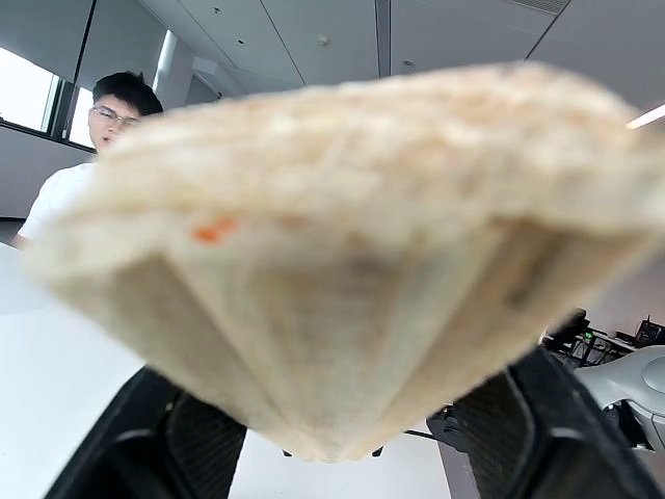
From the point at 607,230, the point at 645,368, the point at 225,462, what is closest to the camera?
the point at 607,230

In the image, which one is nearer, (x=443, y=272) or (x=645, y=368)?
(x=443, y=272)

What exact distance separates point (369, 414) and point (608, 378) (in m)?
0.302

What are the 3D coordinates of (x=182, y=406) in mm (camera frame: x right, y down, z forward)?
(-29, 25, 57)

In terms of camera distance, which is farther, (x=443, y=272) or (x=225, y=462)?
(x=225, y=462)

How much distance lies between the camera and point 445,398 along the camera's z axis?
0.210 ft

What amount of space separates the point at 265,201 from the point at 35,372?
589 mm

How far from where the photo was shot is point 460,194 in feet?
0.134

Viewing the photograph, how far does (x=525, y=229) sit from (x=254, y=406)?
2.24 inches

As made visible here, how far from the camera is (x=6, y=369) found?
0.418 m

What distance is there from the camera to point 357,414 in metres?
0.063

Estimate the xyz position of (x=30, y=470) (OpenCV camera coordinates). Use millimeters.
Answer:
(-312, 200, 306)

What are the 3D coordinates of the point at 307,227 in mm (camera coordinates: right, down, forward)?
(-5, -6, 40)

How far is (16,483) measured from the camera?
28.8 cm

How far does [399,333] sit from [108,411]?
52 millimetres

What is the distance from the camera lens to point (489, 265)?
0.136ft

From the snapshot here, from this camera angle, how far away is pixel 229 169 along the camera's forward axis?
45mm

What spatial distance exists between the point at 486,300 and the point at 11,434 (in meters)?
0.509

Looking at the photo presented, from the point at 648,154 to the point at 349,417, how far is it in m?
0.064

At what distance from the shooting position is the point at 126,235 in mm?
43

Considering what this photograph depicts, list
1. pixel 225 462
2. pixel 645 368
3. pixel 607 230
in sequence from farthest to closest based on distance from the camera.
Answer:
pixel 645 368, pixel 225 462, pixel 607 230

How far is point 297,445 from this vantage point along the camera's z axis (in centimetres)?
7.8

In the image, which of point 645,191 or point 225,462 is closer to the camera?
point 645,191
